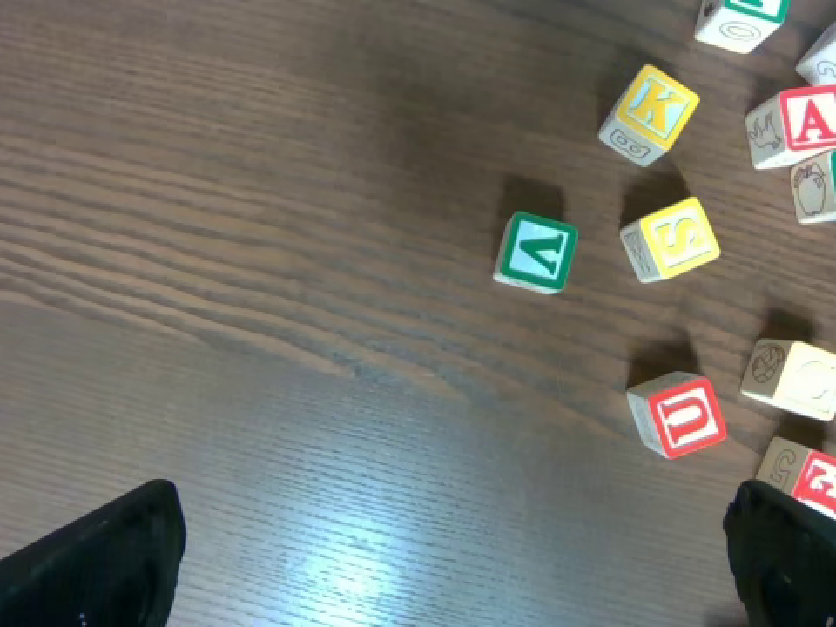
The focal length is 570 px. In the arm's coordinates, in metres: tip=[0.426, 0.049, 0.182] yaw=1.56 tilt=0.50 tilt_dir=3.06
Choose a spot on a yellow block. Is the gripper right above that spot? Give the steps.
Yellow block: pixel (657, 107)
Spot straight below the gripper: (434, 400)
Offset right in the picture ≈ 0.102 m
Offset up in the picture ≈ 0.138 m
Picture right, in the arm's axes = (cos(yaw), sin(yaw)) = (cos(1.56), sin(1.56)) = (0.011, 1.000)
Picture up, in the arm's axes = (-sin(yaw), cos(yaw)) = (-1.000, 0.011)
Move = offset right × picture right + offset up × picture up = 0.102 × (0.011, 1.000) + 0.138 × (-1.000, 0.011) = (-0.137, 0.104) m
Goal = tip + move = (0.426, 0.049) + (-0.137, 0.104) = (0.289, 0.153) m
Length of the move = √((-0.137)² + 0.104²) = 0.172 m
Lined up (within 0.02 m)? 0.172 ≥ 0.02, so no
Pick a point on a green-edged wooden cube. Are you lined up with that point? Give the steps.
Green-edged wooden cube: pixel (540, 241)
Spot straight below the gripper: (434, 400)
Offset right in the picture ≈ 0.047 m
Offset up in the picture ≈ 0.076 m
Picture right, in the arm's axes = (cos(yaw), sin(yaw)) = (cos(1.56), sin(1.56)) = (0.011, 1.000)
Picture up, in the arm's axes = (-sin(yaw), cos(yaw)) = (-1.000, 0.011)
Move = offset right × picture right + offset up × picture up = 0.047 × (0.011, 1.000) + 0.076 × (-1.000, 0.011) = (-0.075, 0.048) m
Goal = tip + move = (0.426, 0.049) + (-0.075, 0.048) = (0.351, 0.097) m
Length of the move = √((-0.075)² + 0.048²) = 0.089 m
Lined up (within 0.02 m)? 0.089 ≥ 0.02, so no
